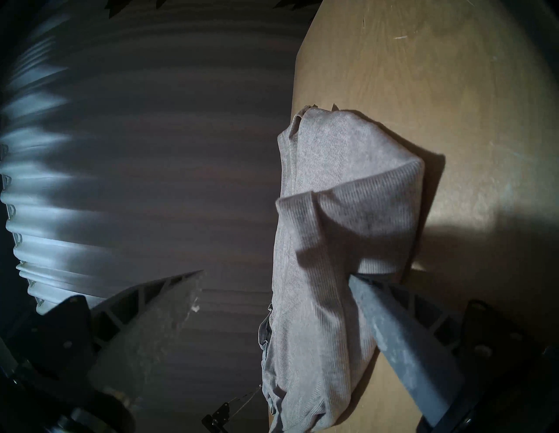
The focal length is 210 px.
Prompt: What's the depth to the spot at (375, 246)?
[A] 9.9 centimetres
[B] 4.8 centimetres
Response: [A]

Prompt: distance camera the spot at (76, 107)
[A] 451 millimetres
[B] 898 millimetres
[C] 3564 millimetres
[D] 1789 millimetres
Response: [B]

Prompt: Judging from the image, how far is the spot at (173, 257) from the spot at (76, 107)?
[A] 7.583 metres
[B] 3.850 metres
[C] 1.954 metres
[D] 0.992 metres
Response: [D]

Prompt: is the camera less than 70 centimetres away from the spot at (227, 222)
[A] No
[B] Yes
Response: [A]

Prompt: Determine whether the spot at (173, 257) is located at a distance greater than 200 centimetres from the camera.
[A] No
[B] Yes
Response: [A]

